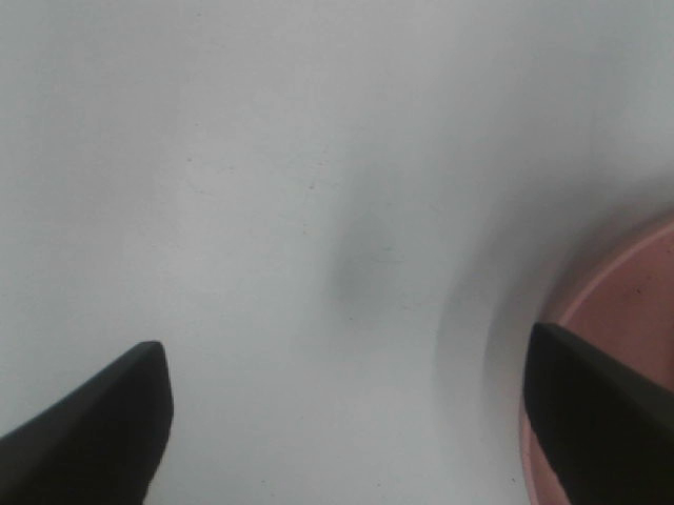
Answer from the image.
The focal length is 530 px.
depth of point (25, 107) ... 248 millimeters
point (513, 124)–point (631, 271) distance ... 84 millimeters
range to point (470, 482) ... 260 millimeters
3D distance between point (470, 482) and point (25, 107) ... 278 millimeters
point (8, 260) / point (284, 291) distance ... 132 millimeters
